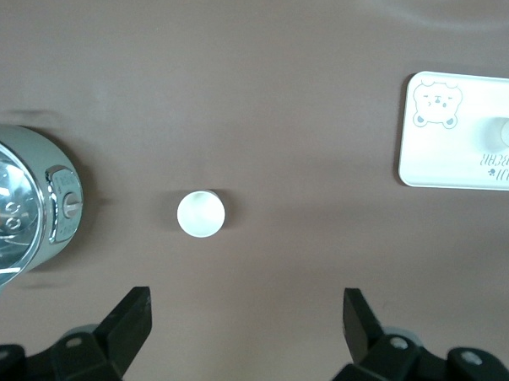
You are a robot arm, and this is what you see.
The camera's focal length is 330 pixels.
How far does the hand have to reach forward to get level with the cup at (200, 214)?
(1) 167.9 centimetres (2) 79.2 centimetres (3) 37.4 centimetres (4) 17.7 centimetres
3

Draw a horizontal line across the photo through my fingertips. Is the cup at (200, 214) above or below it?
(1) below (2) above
2

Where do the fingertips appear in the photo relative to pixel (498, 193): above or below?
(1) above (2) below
2

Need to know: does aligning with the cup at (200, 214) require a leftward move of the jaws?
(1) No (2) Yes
2

